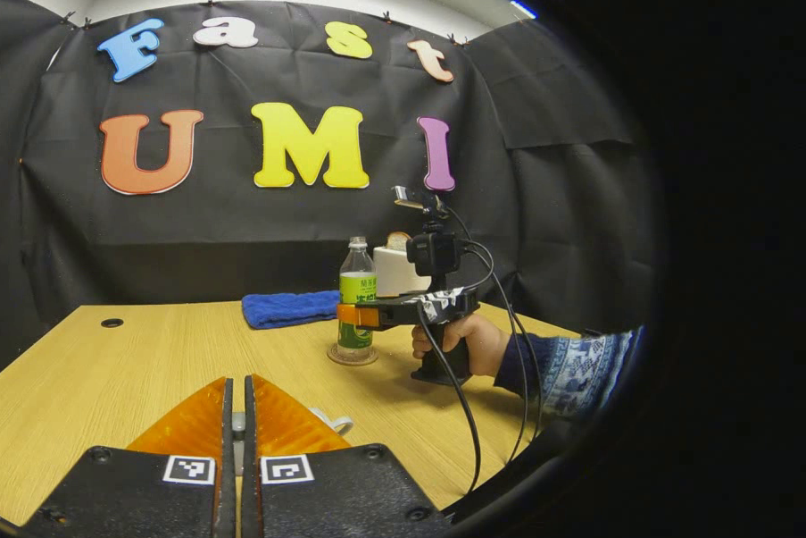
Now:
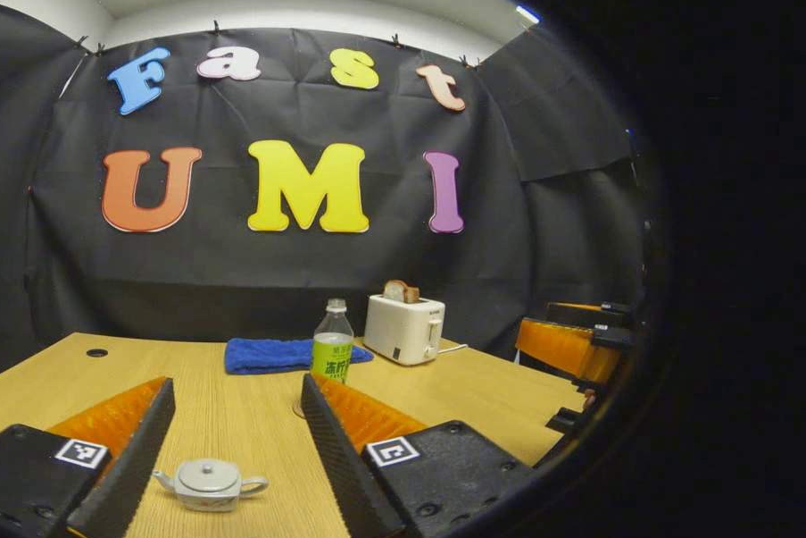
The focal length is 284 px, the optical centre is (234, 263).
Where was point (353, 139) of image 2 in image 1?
[350, 103]
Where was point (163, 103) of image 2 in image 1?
[159, 69]
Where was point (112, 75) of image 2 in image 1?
[102, 46]
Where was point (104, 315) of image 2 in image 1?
[110, 283]
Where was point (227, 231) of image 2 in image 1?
[233, 189]
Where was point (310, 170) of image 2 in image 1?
[312, 130]
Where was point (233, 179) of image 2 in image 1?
[237, 138]
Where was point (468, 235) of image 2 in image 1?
[459, 194]
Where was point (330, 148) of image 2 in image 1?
[330, 110]
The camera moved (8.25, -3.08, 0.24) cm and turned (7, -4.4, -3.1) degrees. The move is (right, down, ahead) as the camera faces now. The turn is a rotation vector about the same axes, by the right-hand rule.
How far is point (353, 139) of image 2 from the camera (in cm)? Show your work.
Match in image 1: (350, 103)
Lens distortion: too large to triangulate
Depth ≈ 71.4 cm
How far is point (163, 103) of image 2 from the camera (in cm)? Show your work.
Match in image 1: (159, 69)
Lens distortion: too large to triangulate
Depth ≈ 76.4 cm
